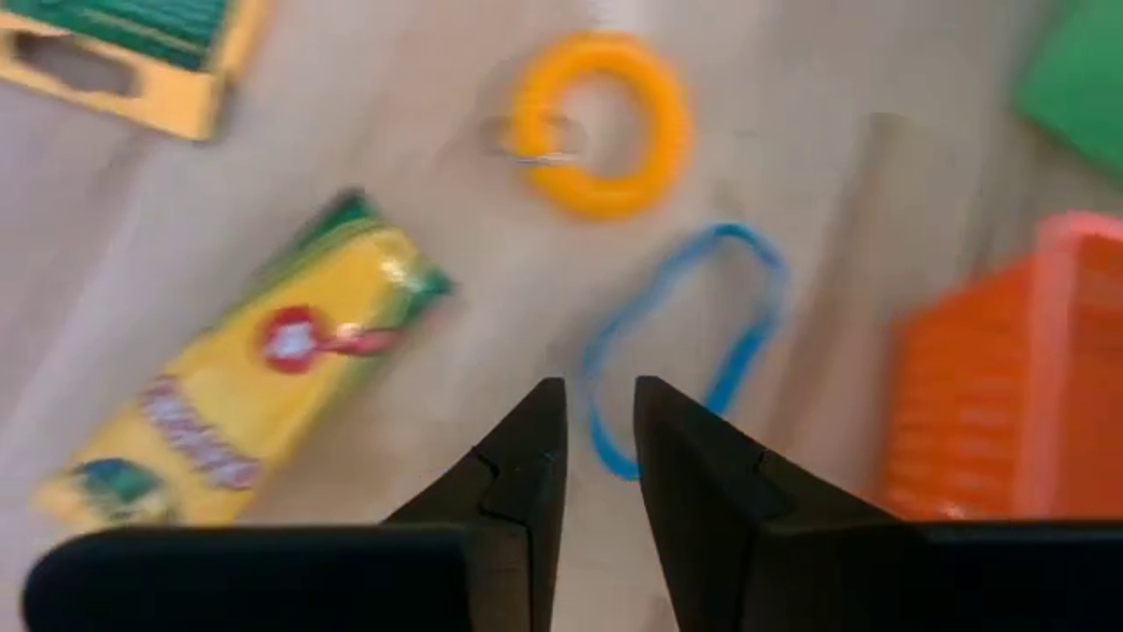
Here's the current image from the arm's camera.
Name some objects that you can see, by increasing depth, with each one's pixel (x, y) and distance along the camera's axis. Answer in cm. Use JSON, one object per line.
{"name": "orange plastic basket", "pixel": [1008, 401], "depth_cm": 11.4}
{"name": "yellow green packaging", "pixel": [202, 436], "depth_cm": 12.1}
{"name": "yellow green packaging", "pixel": [178, 64], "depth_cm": 14.3}
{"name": "blue rubber band", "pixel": [741, 355], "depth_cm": 16.0}
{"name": "orange ring keychain", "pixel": [625, 57], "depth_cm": 16.1}

